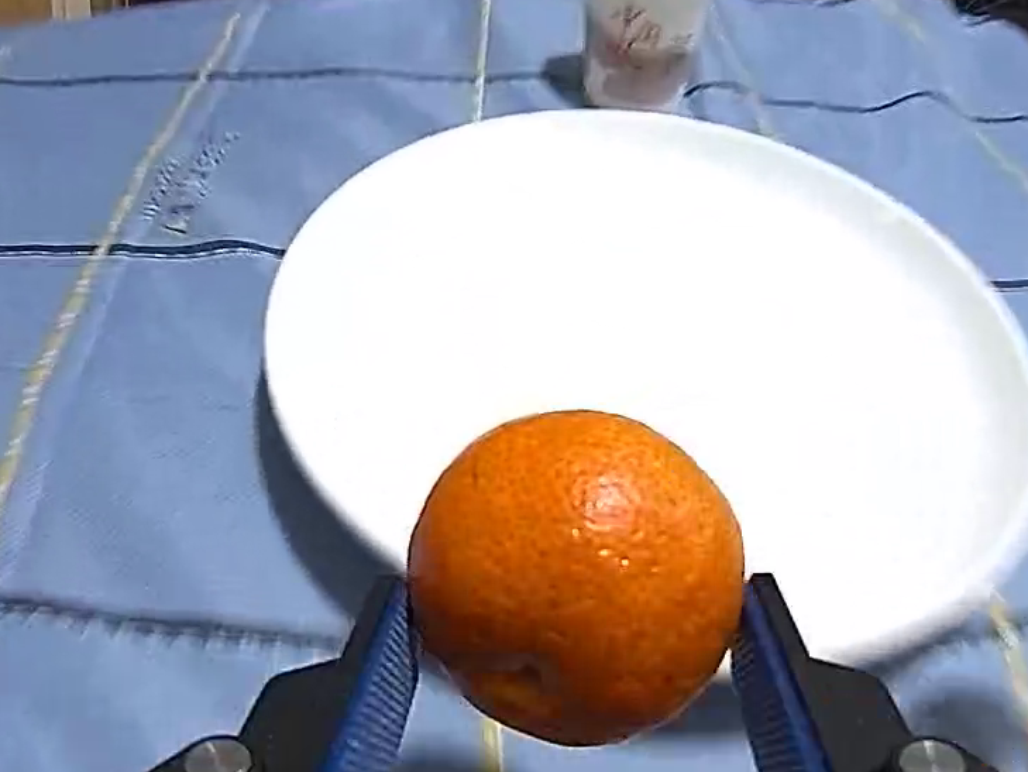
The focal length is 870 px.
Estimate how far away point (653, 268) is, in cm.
33.1
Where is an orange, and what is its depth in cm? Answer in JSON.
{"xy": [576, 575], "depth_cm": 9.9}
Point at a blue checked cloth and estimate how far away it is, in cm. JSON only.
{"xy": [20, 371], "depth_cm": 26.6}
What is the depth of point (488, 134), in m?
0.337
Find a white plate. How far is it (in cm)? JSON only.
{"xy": [724, 244], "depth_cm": 34.3}
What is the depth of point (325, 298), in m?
0.270
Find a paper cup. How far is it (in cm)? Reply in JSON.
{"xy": [646, 19], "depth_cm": 38.9}
